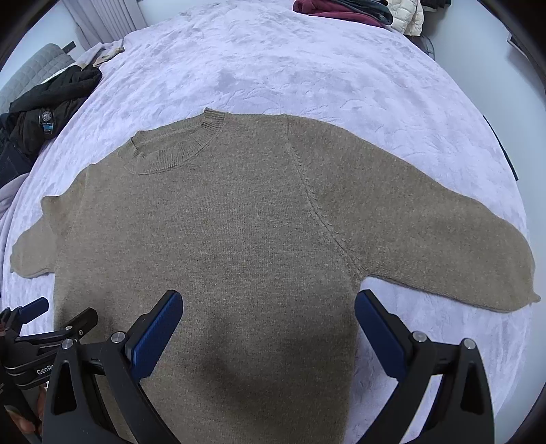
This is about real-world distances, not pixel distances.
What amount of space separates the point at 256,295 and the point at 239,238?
5.1 cm

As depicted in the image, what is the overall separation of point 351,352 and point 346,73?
37.1 cm

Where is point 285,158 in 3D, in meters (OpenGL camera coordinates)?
(0.019, 0.074, -0.205)

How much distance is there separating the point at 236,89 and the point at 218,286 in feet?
0.88

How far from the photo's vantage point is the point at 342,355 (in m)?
0.14

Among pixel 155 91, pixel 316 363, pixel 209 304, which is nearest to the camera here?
pixel 316 363

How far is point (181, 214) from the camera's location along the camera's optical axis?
7.85 inches

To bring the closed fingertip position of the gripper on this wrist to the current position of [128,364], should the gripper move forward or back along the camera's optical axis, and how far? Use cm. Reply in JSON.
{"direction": "back", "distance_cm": 7.5}

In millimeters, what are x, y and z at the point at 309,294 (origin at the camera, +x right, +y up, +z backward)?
(34, -51, -161)

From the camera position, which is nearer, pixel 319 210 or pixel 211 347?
pixel 211 347

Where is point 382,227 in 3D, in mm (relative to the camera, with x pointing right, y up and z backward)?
(105, 4, -173)

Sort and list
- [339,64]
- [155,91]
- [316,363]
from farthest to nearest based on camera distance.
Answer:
[155,91]
[339,64]
[316,363]

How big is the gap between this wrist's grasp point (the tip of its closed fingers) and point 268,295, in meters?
0.04

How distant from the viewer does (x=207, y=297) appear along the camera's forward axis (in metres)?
0.17

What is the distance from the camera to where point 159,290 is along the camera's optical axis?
6.90 inches

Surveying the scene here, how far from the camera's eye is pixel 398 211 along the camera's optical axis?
17.6 centimetres

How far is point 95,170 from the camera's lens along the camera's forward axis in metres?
0.25

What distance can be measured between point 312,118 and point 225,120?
0.11m

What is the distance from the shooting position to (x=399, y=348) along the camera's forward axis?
6.1cm

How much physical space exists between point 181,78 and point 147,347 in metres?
0.43

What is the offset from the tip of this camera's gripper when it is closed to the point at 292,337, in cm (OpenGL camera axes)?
(1.9, -4.8, -2.3)

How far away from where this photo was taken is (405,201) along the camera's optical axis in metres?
0.18

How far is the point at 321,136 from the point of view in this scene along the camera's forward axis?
0.687 ft

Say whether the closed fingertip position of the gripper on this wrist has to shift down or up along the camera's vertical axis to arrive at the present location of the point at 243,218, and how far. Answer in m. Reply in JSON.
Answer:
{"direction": "up", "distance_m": 0.049}

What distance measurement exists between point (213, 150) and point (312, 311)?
0.643ft

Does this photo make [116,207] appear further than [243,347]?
Yes

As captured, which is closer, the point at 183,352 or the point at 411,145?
the point at 183,352
